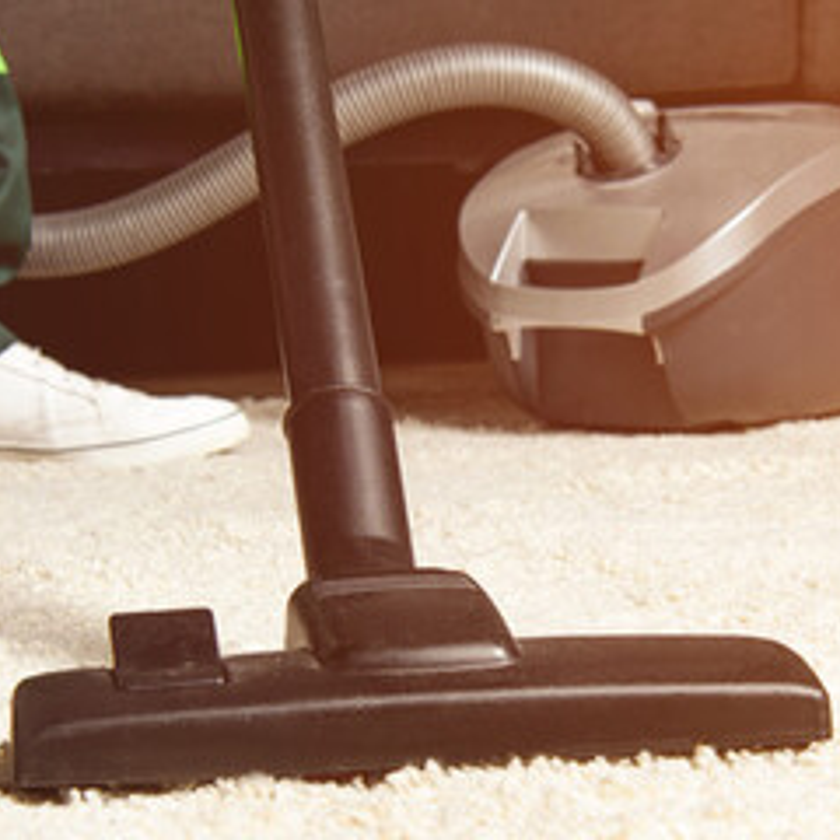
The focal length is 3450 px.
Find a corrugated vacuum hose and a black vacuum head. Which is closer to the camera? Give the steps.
Corrugated vacuum hose: pixel (358, 117), depth ≈ 217.6 cm
Black vacuum head: pixel (400, 705), depth ≈ 134.5 cm
Depths: 134.5 < 217.6
Closer: black vacuum head
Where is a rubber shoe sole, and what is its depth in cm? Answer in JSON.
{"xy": [82, 456], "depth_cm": 208.7}
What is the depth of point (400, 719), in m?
1.35
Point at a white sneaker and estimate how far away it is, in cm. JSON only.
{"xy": [50, 421], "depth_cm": 208.8}
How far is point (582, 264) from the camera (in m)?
2.20
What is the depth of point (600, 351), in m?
2.20
